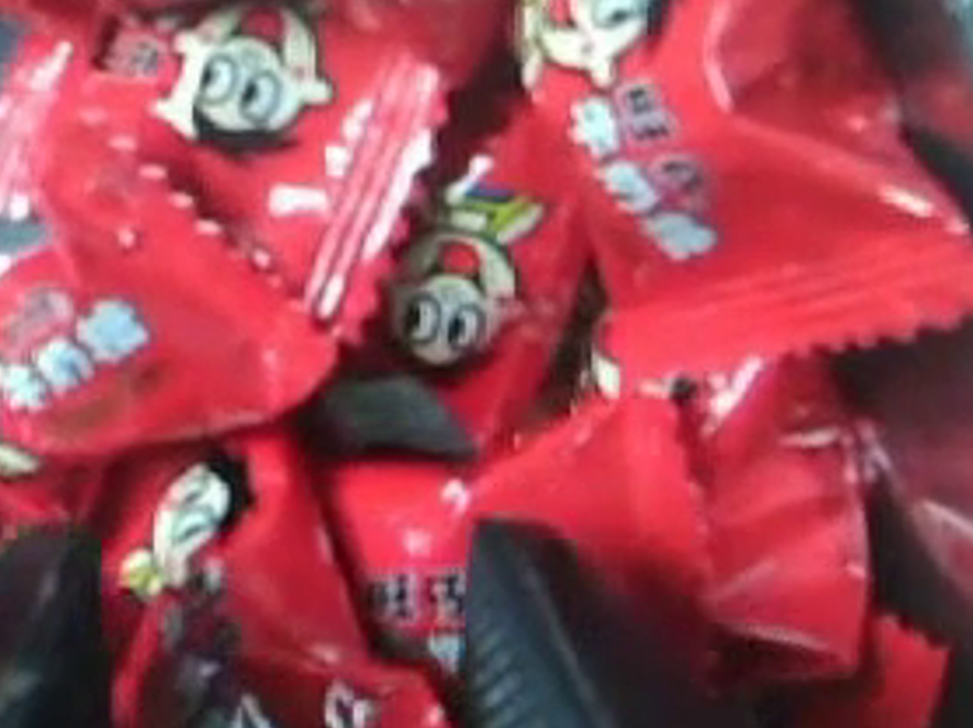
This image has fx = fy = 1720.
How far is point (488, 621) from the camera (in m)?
0.106
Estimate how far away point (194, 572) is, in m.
0.132
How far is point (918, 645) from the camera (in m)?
0.119
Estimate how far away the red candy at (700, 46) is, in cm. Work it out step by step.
Real size: about 2.1 cm
Opposite edges: (537, 102), (839, 0)
Apparent size = sqrt((839 - 537)^2 + (102 - 0)^2) = 319 px
Depth = focal length * real size / apparent size = 1720 * 2.1 / 319 = 11.3 cm
